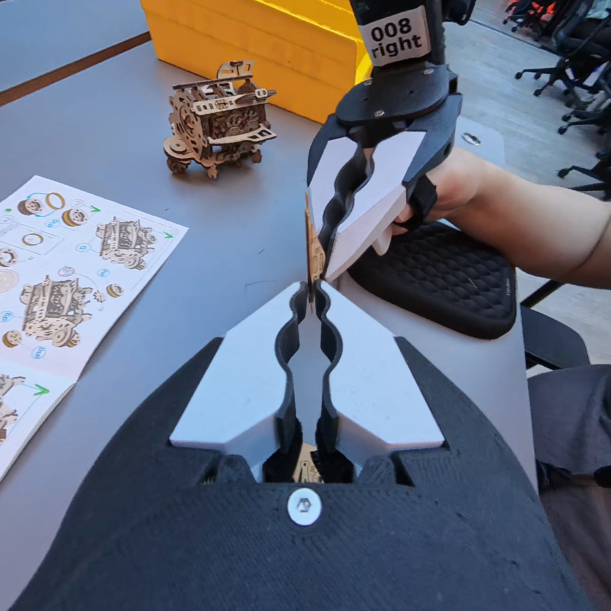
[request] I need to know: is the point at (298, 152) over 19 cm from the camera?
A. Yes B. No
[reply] A.
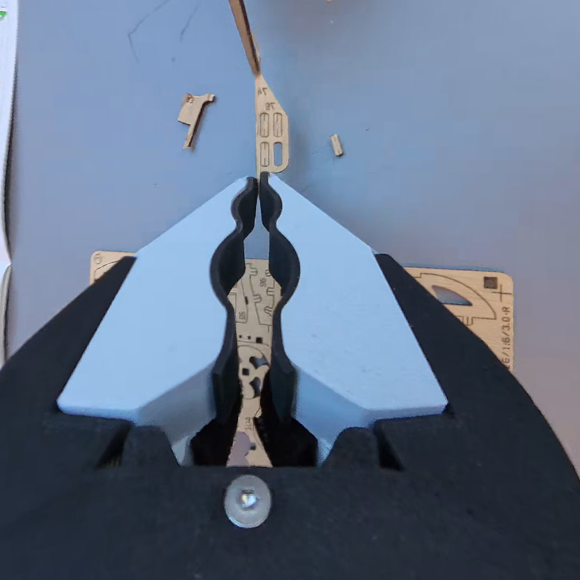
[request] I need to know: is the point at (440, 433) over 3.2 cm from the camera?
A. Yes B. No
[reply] A.
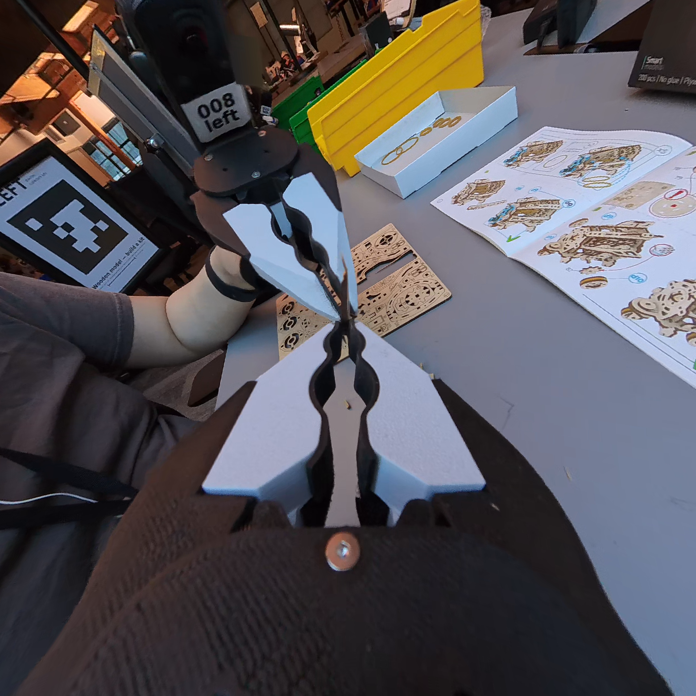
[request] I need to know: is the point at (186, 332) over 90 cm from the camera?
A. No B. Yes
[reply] A.
